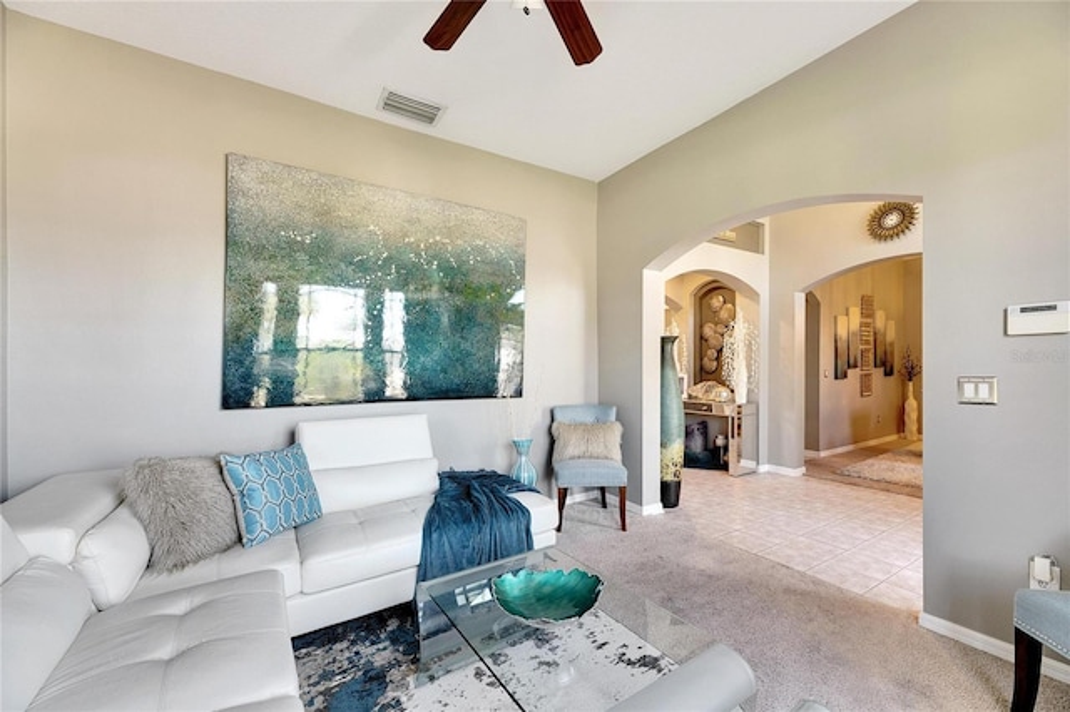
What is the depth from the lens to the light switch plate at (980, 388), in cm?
194.2
